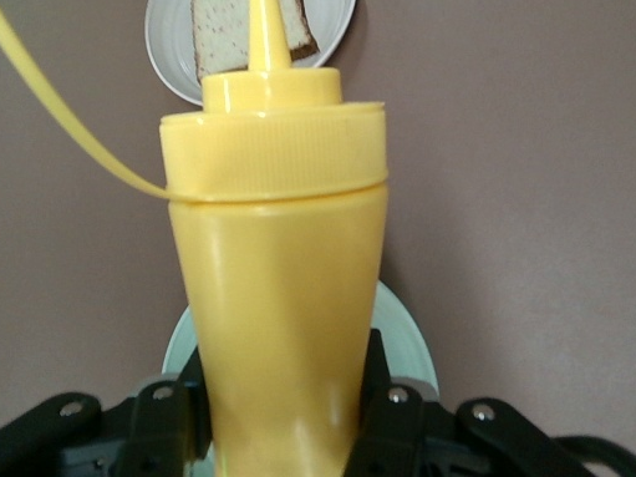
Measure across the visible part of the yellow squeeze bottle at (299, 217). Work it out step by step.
Physical size ≈ 4.4 cm
Endpoints: (172, 221), (385, 215)
Size in pixels = √((385 - 172)² + (221 - 215)²) = 213 px
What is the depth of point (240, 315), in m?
0.094
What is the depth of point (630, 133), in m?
0.316
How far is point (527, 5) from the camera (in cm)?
35.8
